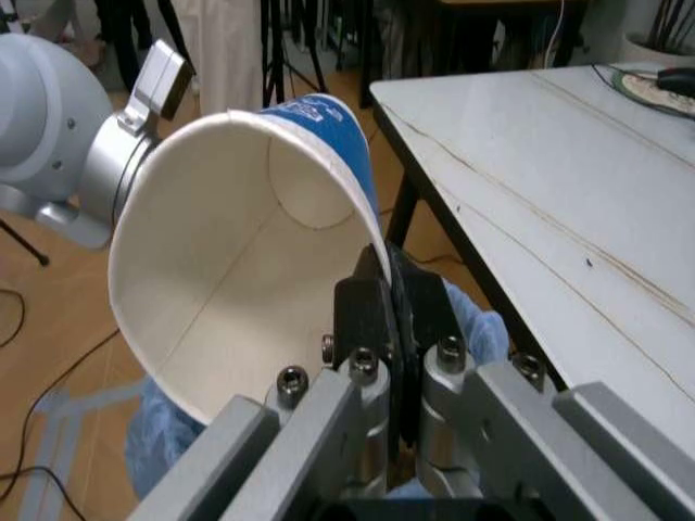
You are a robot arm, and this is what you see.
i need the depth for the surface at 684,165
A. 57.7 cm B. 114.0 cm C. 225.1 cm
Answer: A
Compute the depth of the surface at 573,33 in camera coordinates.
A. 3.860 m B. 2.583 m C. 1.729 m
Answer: C
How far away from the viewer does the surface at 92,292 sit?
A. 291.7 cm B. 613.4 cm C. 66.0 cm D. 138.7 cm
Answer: D
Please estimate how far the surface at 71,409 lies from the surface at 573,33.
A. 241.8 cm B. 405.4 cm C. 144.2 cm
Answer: A
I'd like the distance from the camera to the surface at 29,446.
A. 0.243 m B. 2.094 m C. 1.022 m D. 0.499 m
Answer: C
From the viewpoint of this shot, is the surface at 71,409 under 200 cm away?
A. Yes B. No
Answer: A
